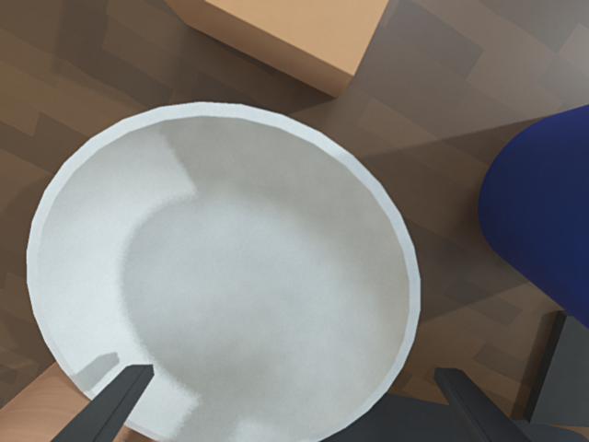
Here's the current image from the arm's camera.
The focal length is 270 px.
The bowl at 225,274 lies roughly 4.7 centimetres from the fingertips.
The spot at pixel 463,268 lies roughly 8.1 centimetres from the fingertips.
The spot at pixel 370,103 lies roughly 9.4 centimetres from the fingertips.
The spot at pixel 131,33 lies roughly 12.6 centimetres from the fingertips.
